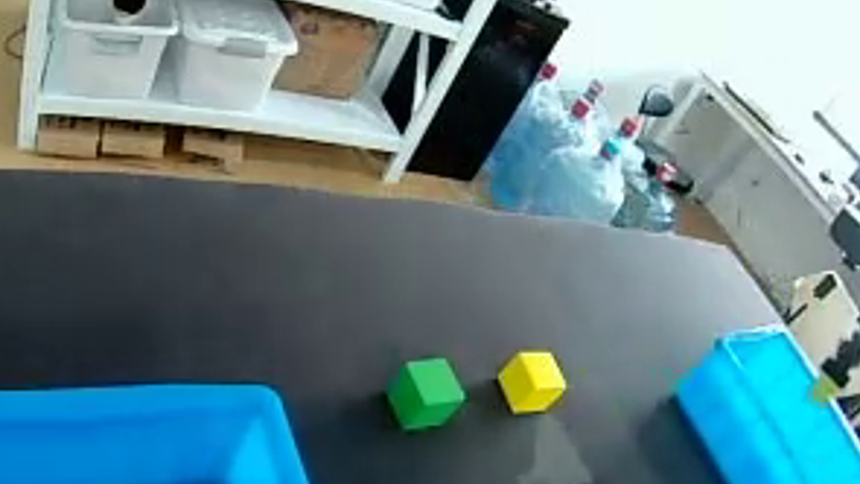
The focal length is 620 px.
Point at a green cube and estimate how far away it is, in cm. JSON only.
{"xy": [424, 397], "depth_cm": 34.4}
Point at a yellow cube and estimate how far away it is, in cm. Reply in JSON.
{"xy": [534, 383], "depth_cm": 38.9}
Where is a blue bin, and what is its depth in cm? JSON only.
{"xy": [785, 450], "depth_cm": 39.4}
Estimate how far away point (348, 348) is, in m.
0.386
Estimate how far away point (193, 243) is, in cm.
39.3
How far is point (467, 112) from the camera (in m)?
1.862
